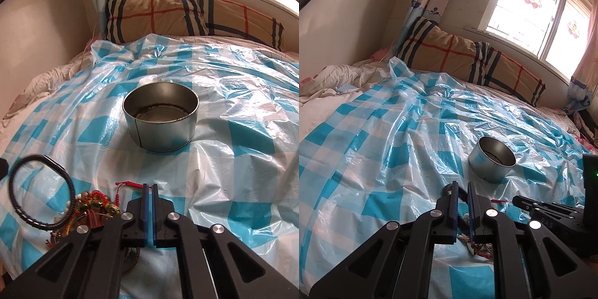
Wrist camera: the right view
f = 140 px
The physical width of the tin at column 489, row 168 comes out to 8.8 centimetres.
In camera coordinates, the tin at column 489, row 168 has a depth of 27.2 centimetres.
